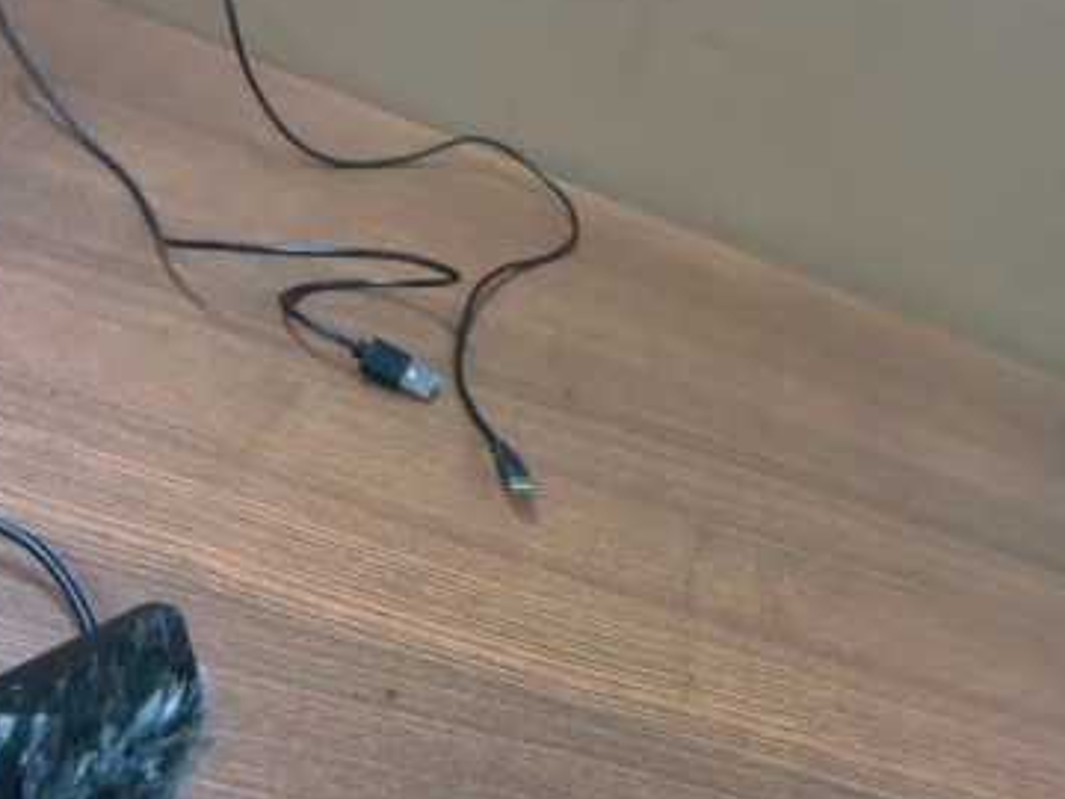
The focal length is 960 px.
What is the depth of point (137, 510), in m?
0.290
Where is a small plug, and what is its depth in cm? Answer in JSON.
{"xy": [391, 368], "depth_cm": 38.4}
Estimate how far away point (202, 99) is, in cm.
51.5
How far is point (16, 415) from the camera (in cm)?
30.1
